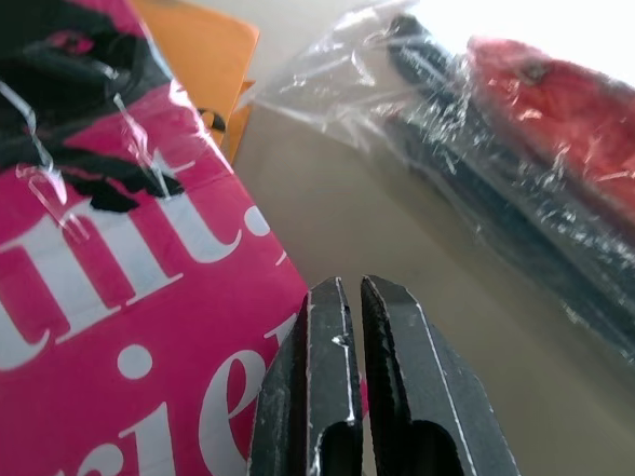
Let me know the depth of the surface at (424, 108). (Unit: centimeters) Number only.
14.5
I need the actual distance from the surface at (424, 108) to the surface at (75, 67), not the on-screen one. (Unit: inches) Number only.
4.1
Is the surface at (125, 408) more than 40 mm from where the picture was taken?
yes
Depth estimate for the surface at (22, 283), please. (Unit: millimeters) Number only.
92
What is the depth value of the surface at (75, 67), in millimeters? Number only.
108
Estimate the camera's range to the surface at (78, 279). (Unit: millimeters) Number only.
95
